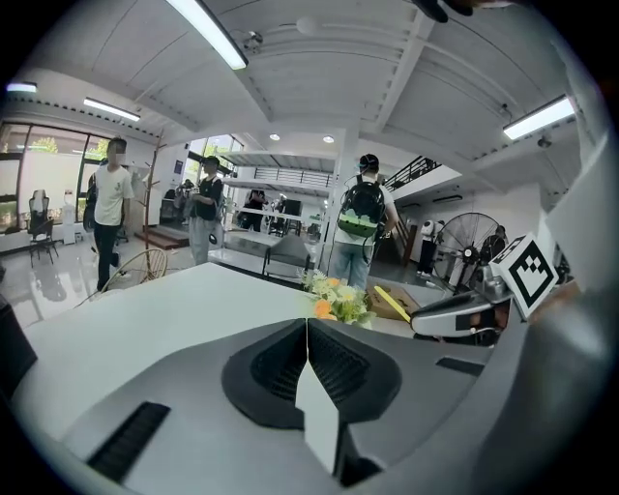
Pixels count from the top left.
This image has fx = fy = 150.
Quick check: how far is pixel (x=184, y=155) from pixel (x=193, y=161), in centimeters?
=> 62.3 centimeters.
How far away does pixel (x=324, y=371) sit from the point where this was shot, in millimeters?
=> 78 millimeters.
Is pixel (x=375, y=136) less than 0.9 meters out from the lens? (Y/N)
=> N.
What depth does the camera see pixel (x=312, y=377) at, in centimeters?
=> 18.7 centimeters.
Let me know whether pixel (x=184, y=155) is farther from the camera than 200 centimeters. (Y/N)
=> Y.
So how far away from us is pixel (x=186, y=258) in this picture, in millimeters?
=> 2332 millimeters.
